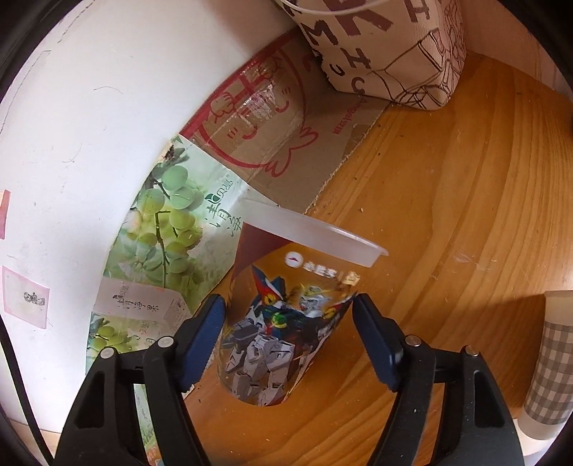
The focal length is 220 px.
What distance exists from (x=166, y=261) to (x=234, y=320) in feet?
0.49

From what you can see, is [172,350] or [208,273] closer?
[172,350]

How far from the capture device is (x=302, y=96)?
21.2cm

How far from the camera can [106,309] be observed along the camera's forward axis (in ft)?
0.59

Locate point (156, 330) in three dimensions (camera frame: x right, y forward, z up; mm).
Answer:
(-178, 244, -124)

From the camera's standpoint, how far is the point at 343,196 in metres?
0.17

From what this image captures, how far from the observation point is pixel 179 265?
8.85 inches

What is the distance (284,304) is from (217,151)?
0.16m

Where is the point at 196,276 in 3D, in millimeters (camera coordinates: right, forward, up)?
(-104, 235, -42)

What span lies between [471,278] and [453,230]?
0.117 feet

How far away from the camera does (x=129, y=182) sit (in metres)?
0.15

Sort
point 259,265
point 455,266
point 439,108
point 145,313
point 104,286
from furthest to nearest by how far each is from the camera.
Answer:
point 145,313 > point 104,286 > point 439,108 > point 455,266 > point 259,265

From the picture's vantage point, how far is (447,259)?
0.384 feet

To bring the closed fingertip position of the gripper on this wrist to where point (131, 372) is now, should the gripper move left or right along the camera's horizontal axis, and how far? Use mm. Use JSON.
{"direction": "left", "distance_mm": 60}

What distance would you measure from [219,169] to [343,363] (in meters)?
0.20

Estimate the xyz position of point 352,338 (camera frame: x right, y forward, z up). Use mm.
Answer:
(45, 134, -67)

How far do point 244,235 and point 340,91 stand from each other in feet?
0.73

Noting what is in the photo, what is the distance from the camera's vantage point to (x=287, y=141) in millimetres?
227

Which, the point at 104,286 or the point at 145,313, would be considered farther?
the point at 145,313

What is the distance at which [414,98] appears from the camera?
0.15 m

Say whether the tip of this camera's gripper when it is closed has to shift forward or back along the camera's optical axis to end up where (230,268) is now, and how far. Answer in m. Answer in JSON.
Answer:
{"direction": "forward", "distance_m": 0.081}

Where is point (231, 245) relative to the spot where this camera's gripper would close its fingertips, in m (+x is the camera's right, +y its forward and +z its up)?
(-0.056, 0.089, 0.029)

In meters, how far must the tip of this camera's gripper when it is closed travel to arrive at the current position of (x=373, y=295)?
0.06

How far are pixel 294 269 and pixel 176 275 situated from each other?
196mm

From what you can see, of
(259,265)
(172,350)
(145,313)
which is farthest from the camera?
(145,313)

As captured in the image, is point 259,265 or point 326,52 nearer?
point 259,265

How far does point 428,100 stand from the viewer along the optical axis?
142 mm
